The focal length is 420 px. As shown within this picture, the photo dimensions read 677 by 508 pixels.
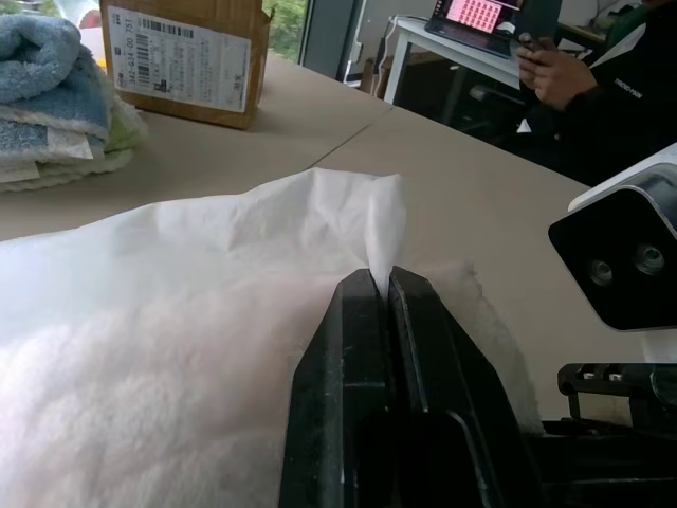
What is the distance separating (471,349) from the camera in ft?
0.225

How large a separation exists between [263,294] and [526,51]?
0.907m

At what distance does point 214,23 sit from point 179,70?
57 mm

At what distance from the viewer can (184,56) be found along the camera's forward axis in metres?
0.390

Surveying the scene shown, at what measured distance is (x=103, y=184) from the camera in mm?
326

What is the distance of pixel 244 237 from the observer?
123mm

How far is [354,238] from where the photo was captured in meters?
0.118

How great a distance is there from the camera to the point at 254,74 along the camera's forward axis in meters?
0.408

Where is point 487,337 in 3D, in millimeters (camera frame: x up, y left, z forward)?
(-22, -40, 113)

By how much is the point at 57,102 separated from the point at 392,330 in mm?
324

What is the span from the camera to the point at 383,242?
0.100 metres

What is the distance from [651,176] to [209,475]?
0.413 ft

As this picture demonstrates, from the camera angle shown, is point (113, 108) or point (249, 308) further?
point (113, 108)

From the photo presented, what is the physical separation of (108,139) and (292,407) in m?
0.324

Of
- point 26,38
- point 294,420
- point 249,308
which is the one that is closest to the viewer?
point 294,420

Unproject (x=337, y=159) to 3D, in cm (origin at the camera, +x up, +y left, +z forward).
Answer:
(10.3, 0.1, 44.3)

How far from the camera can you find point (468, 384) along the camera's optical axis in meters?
0.062

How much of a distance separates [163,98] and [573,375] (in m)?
0.425

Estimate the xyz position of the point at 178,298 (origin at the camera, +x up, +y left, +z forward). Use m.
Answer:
(-0.011, 0.039, 0.103)

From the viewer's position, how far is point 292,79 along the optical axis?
598 millimetres

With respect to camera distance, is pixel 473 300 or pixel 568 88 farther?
pixel 568 88

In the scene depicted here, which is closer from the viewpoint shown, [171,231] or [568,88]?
[171,231]

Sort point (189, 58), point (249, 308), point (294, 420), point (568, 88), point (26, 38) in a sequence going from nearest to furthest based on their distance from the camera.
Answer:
point (294, 420), point (249, 308), point (26, 38), point (189, 58), point (568, 88)
